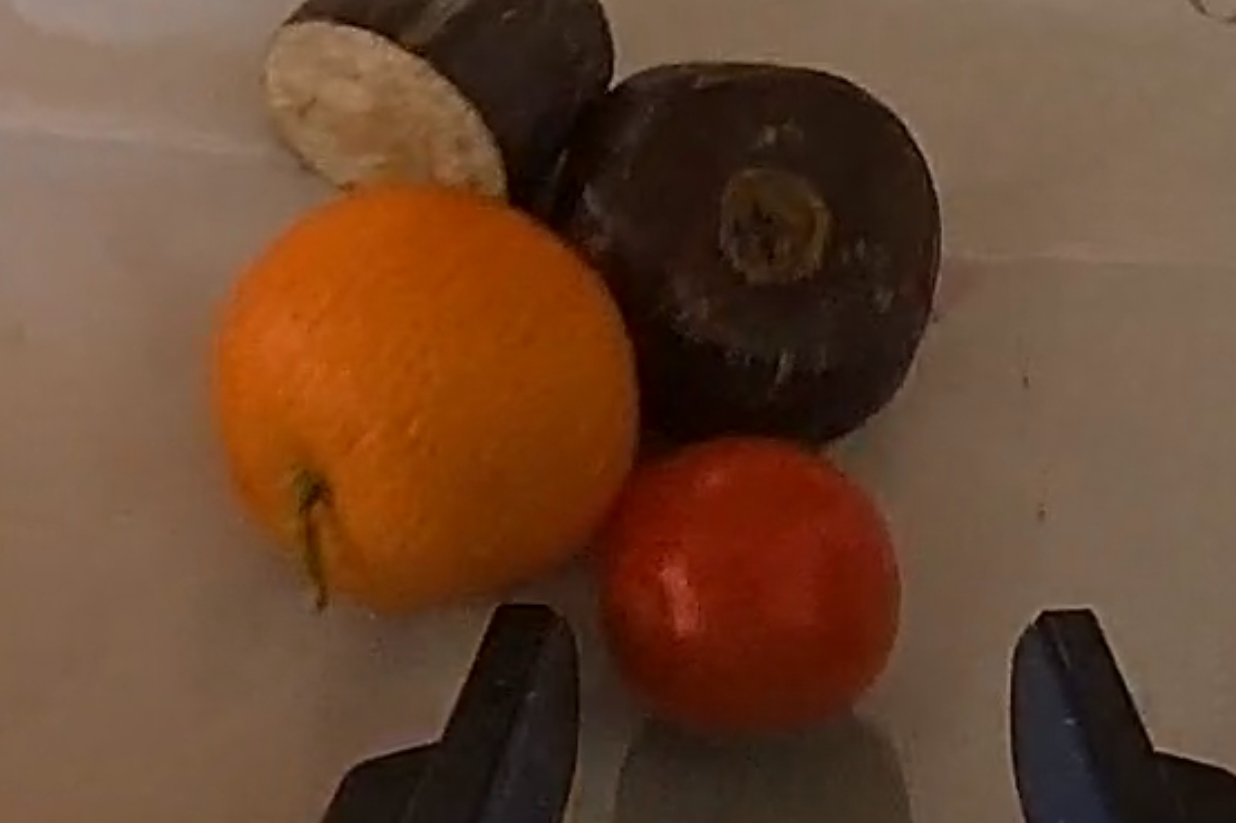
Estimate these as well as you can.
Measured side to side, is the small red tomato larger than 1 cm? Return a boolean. True
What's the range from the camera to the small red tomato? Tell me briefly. 11.9 cm.
